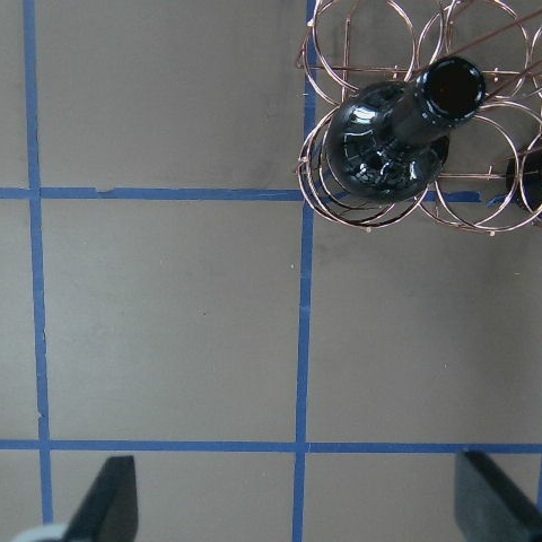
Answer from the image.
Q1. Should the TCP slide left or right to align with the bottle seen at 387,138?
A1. right

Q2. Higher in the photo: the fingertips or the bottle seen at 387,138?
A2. the bottle seen at 387,138

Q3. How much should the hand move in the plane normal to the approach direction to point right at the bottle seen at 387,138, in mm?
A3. right by 58 millimetres / up by 117 millimetres

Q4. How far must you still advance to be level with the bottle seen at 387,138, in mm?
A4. approx. 125 millimetres

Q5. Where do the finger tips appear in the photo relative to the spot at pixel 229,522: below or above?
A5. above

